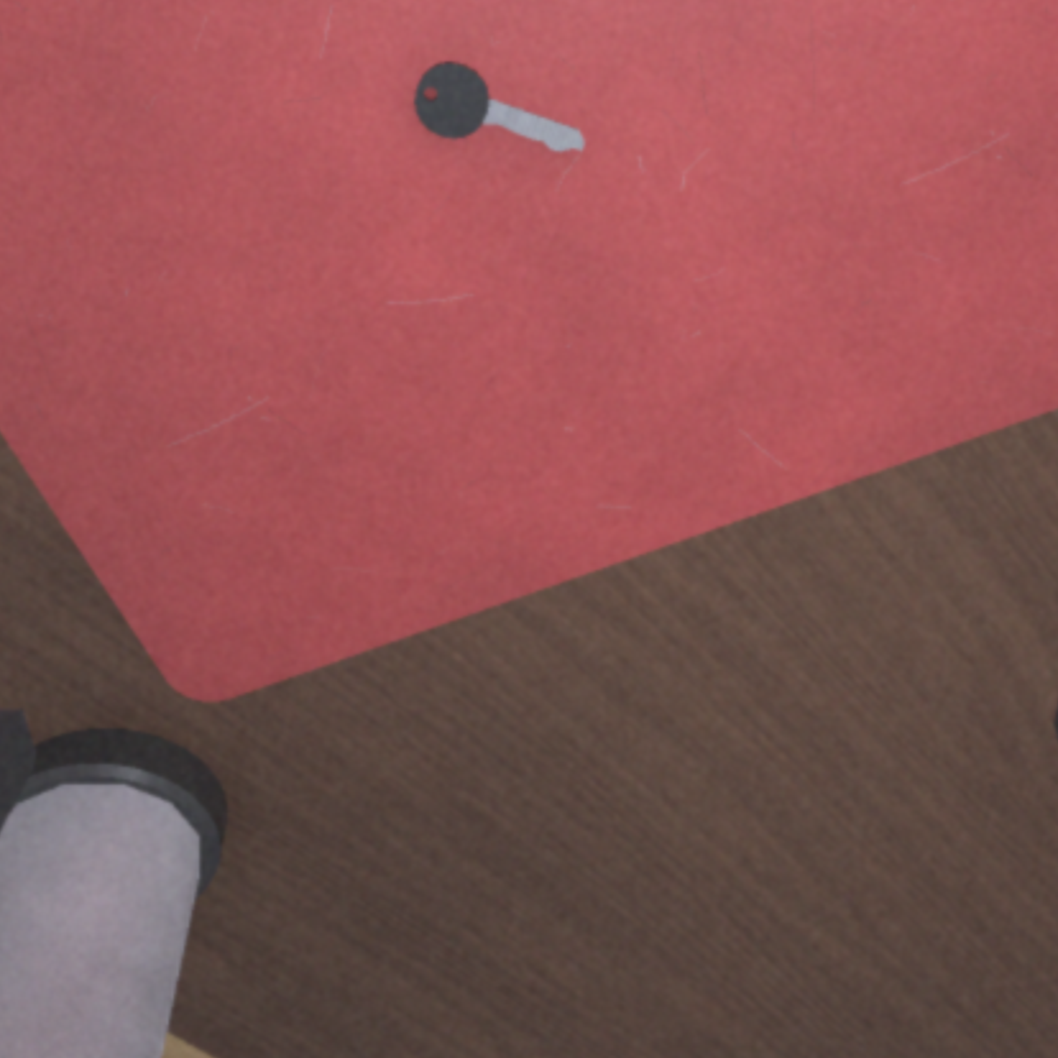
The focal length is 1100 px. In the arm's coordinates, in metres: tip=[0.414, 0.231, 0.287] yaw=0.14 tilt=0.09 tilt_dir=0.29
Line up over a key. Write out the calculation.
Key: pixel (476, 108)
Going straight down, the gripper lands at: (464, 134)
Error right in the image ≈ 0.003 m
Error up in the image ≈ 0.008 m
Image right, in the arm's axes = (cos(yaw), sin(yaw)) = (cos(0.14), sin(0.14)) = (0.990, 0.140)
Image up, in the arm's axes = (-sin(yaw), cos(yaw)) = (-0.140, 0.990)
Move = error right × image right + error up × image up = 0.003 × (0.990, 0.140) + 0.008 × (-0.140, 0.990) = (0.002, 0.008) m
Goal = tip + move = (0.414, 0.231) + (0.002, 0.008) = (0.416, 0.239) m
Length of the move = √(0.002² + 0.008²) = 0.008 m
Lined up already (within 0.02 m)? 0.008 < 0.02, so yes
